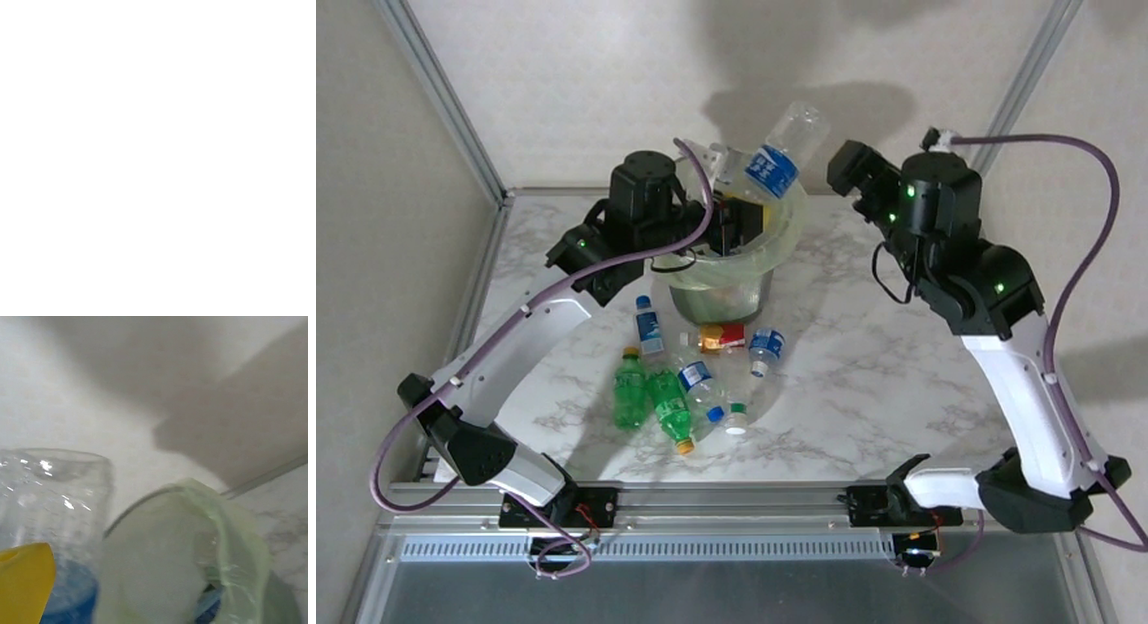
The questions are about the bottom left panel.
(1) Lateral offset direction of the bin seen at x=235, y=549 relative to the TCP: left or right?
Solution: Right
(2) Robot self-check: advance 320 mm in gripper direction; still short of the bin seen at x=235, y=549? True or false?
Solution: False
